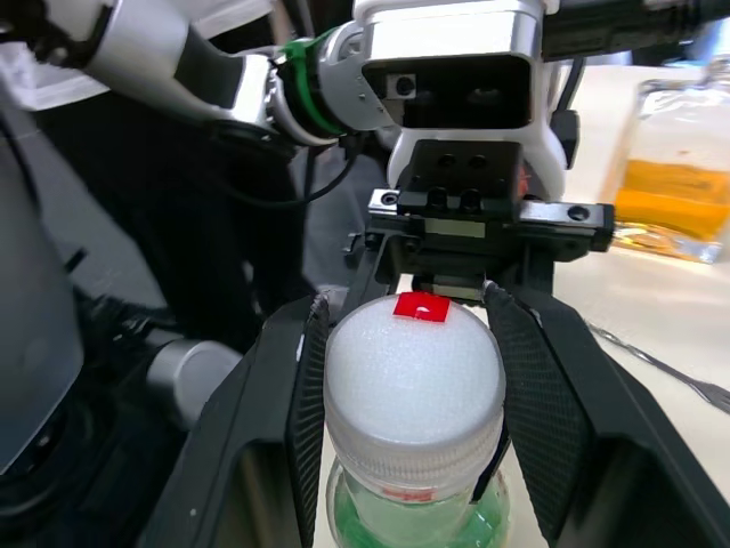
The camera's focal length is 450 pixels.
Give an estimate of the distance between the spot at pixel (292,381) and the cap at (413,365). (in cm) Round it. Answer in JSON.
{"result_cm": 3}
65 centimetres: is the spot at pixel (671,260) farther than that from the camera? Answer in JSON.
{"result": false}
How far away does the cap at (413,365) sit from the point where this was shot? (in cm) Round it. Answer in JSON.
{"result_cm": 9}
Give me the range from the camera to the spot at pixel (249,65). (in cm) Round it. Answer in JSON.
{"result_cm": 29}
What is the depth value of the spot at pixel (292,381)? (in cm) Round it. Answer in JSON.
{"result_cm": 7}
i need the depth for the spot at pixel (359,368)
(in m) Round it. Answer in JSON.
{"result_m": 0.09}
